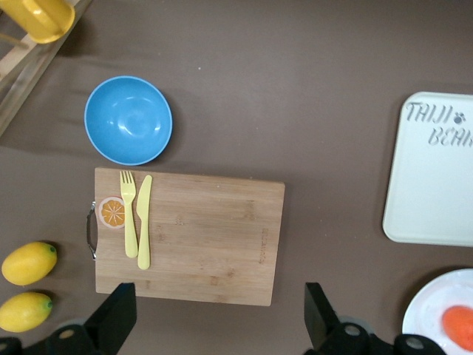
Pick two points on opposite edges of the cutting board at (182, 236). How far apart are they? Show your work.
Physical span ≈ 32.3 cm
Edges: (97, 230), (277, 244)
Span in the image = √((277 - 97)² + (244 - 230)²) = 181 px
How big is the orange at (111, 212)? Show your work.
Physical span ≈ 5.6 cm
Edges: (111, 197), (111, 228)
Span in the image = 228 - 197 = 31 px
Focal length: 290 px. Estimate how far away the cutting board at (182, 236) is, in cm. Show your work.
Distance = focal length · physical span / span in the image = 290 · 32.3 / 181 = 51.8 cm
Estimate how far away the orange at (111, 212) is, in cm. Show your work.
Distance = focal length · physical span / span in the image = 290 · 5.6 / 31 = 52.4 cm
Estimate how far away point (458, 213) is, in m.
0.518
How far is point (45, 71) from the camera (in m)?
0.473
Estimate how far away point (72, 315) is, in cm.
55.3
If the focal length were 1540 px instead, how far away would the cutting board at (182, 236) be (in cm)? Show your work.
Distance = focal length · physical span / span in the image = 1540 · 32.3 / 181 = 274.8 cm
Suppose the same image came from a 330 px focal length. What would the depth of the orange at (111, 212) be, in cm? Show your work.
Distance = focal length · physical span / span in the image = 330 · 5.6 / 31 = 59.6 cm
